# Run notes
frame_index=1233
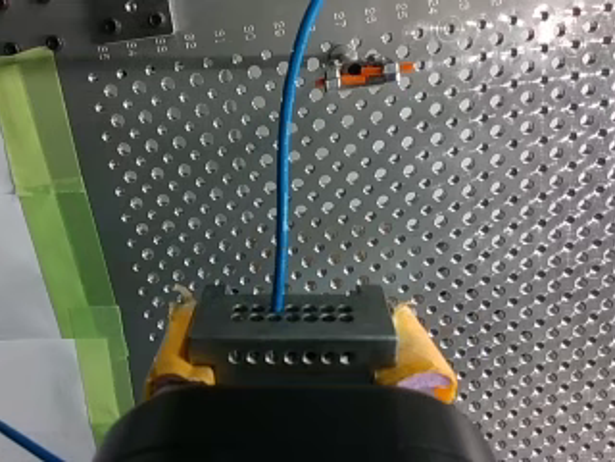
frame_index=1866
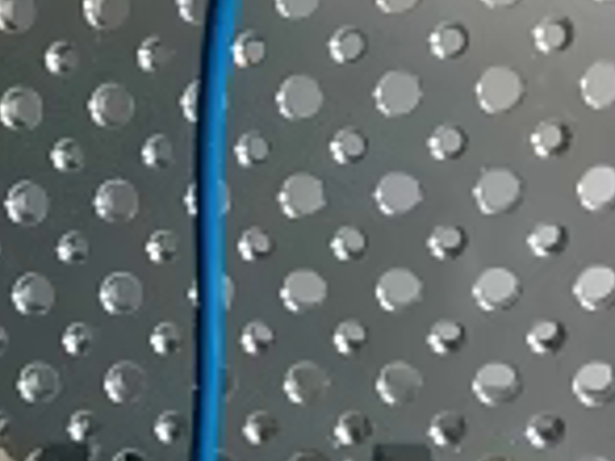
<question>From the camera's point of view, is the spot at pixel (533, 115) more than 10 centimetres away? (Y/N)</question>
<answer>Y</answer>
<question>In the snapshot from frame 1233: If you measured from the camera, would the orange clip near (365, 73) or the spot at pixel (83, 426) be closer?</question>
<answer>the orange clip near (365, 73)</answer>
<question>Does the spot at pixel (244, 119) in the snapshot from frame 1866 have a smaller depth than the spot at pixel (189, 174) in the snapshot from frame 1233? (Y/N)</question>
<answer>Y</answer>
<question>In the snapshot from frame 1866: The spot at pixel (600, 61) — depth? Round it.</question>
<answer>roughly 26 centimetres</answer>
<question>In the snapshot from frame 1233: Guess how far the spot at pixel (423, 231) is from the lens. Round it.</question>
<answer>roughly 43 centimetres</answer>
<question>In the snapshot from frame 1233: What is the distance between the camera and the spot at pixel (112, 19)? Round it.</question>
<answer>roughly 38 centimetres</answer>
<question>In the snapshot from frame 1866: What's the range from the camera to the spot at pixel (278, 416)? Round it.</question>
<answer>roughly 27 centimetres</answer>
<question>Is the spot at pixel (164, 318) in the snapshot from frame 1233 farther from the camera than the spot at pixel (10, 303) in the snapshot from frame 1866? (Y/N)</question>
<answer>Y</answer>
